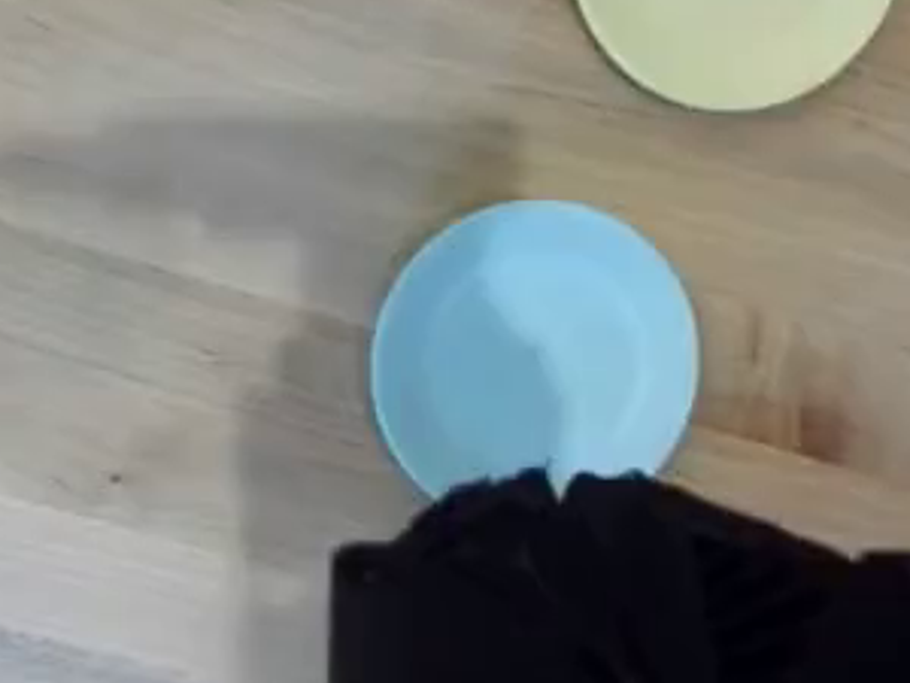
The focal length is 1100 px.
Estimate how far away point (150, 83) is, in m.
0.376
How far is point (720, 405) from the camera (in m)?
0.399
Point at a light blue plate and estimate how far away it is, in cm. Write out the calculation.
Location: (538, 344)
Edge pixels: (368, 358), (697, 327)
Span in the image = √((697 − 368)² + (358 − 327)²) = 330 px
Actual span ≈ 11.6 cm
Distance = focal length × actual span ÷ span in the image = 1100 × 11.6 ÷ 330 = 38.7 cm
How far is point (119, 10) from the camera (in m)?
0.372
